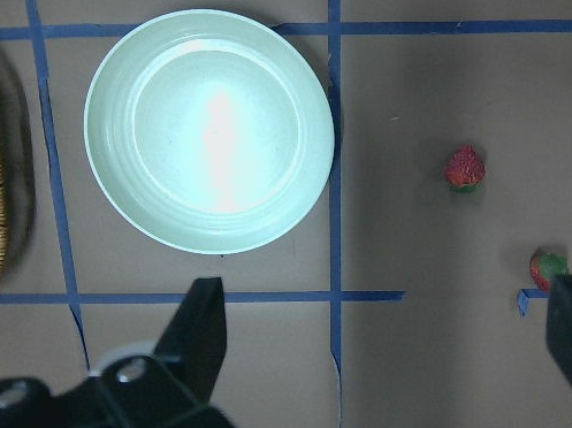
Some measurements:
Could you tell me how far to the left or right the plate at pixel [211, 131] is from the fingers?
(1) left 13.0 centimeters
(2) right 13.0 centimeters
(1)

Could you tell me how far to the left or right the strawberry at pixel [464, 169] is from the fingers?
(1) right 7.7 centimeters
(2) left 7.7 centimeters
(1)

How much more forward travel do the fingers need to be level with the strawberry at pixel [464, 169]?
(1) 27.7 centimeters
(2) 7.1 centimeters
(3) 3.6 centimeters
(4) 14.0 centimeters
(1)

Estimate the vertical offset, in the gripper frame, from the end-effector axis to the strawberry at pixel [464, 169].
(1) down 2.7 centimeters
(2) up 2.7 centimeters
(1)

